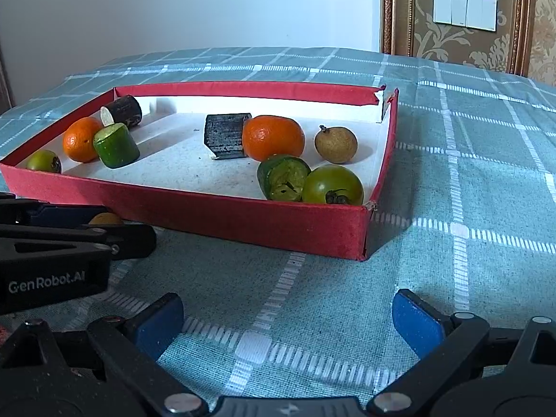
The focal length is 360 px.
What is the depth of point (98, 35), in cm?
85.7
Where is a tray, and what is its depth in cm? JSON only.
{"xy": [196, 209], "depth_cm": 18.9}
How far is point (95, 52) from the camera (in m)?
0.89
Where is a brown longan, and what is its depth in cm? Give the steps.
Location: (335, 143)
Opposite edges: (314, 143), (357, 146)
Size in pixels = sqrt((357 - 314)^2 + (146 - 143)^2) = 43 px
Physical size: about 3.2 cm
Depth = focal length * physical size / size in pixels = 360 * 3.2 / 43 = 26.8 cm
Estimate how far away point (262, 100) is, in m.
0.34
